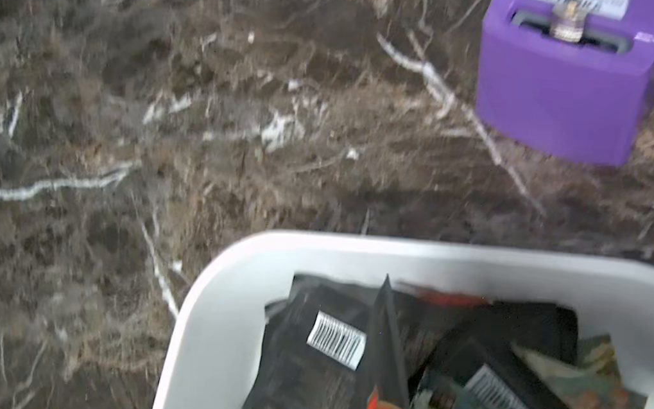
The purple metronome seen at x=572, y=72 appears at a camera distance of 19 cm.
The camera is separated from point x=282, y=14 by 36 cm.
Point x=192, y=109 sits 37 cm from the camera.
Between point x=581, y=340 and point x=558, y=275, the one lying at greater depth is point x=581, y=340.
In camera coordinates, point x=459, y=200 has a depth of 25 cm.
